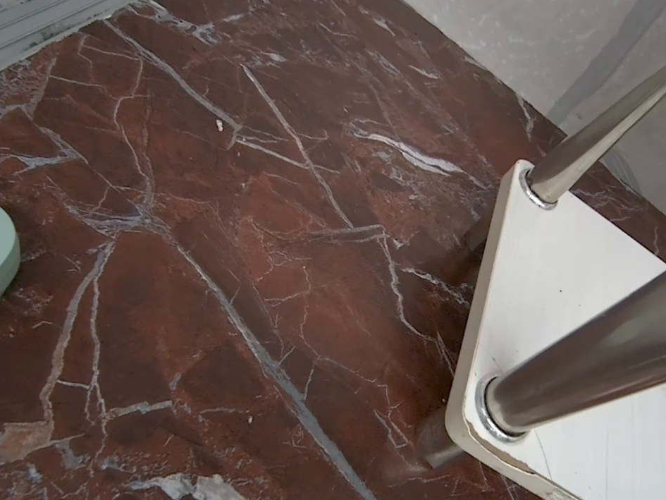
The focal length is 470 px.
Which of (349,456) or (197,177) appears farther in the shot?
(197,177)

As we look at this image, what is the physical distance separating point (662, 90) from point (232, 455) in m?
0.277

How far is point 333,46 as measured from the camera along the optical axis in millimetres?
421

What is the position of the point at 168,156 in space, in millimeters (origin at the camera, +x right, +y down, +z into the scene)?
(-96, -50, 297)

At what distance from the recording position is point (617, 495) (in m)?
0.208

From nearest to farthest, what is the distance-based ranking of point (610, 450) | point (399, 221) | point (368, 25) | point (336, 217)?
point (610, 450) → point (336, 217) → point (399, 221) → point (368, 25)

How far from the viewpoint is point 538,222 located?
29.4 cm

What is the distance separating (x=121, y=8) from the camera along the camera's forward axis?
34.5 cm

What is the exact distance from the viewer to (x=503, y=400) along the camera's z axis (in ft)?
0.652

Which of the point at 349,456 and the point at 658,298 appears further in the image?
the point at 349,456

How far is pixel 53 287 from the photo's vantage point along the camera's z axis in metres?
0.232

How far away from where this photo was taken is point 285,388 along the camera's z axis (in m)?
0.247

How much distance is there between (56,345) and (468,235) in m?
0.272

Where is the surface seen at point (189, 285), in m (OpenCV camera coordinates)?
(-0.074, 0.019, 0.258)

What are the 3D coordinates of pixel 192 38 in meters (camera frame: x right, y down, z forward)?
(-0.097, -0.137, 0.357)

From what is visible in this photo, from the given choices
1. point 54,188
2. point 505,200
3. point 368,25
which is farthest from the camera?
point 368,25

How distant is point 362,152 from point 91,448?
0.252 metres

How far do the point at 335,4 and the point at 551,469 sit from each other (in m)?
0.405

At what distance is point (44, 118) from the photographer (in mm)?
278

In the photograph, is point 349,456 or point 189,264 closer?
point 349,456

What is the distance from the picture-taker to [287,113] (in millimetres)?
356

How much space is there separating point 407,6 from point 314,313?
36.7 centimetres

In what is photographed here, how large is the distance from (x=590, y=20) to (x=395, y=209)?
1.028ft
